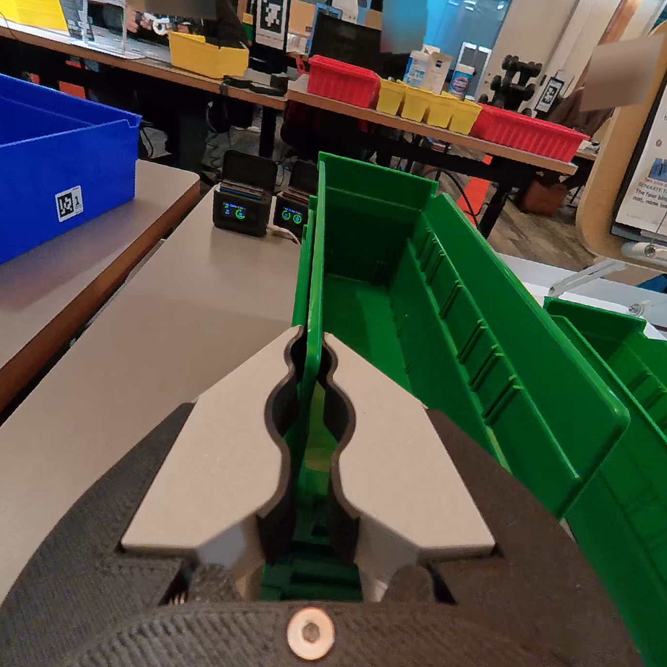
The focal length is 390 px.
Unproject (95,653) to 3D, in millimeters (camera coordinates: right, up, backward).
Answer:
(-30, -40, -43)

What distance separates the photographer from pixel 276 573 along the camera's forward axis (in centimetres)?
15.2

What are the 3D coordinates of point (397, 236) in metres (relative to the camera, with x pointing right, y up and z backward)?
(0.056, 0.083, -0.361)

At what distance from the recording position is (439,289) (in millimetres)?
278

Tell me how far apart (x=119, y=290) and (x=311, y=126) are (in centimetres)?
189.3

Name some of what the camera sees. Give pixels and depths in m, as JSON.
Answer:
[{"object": "top green bin", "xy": [446, 306], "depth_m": 0.258}]

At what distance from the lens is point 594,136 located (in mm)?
4144

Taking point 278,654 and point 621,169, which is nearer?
point 278,654

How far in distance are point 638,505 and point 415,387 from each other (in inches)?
6.05

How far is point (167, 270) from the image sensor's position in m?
0.442

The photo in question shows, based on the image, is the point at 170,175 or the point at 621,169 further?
the point at 170,175

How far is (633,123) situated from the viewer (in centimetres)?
43.8

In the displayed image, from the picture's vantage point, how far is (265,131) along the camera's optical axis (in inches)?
79.10

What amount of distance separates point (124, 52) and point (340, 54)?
1.289 meters

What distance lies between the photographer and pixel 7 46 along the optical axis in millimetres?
1582

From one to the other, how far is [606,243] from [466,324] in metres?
0.335

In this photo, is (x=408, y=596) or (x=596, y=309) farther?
(x=596, y=309)

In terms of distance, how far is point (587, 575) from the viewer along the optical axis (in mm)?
60
